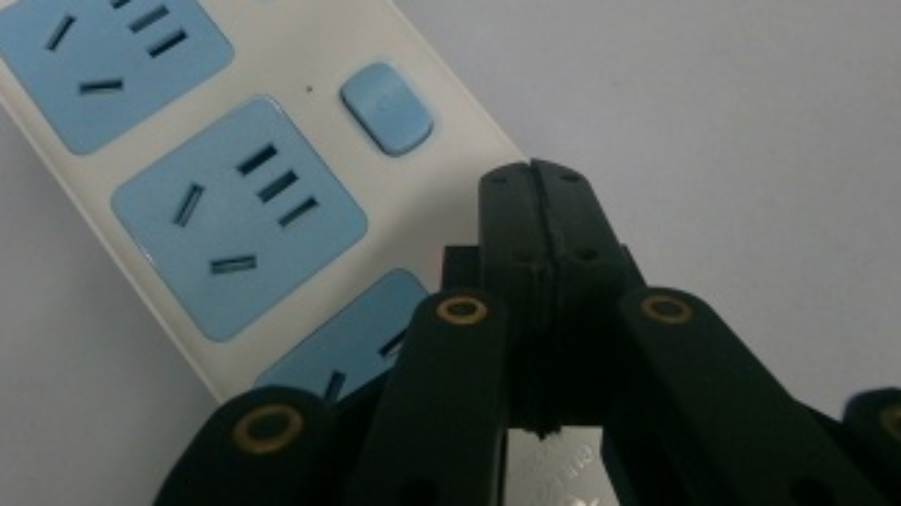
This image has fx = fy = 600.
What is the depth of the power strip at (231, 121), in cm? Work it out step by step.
Real size: about 6.9 cm
Edges: (91, 227), (387, 5)
Size in pixels = sqrt((387 - 91)^2 + (227 - 5)^2) = 370 px
Distance = focal length * real size / size in pixels = 600 * 6.9 / 370 = 11.2 cm
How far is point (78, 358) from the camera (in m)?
0.13
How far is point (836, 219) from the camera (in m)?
0.15
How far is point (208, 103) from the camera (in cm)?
11.3
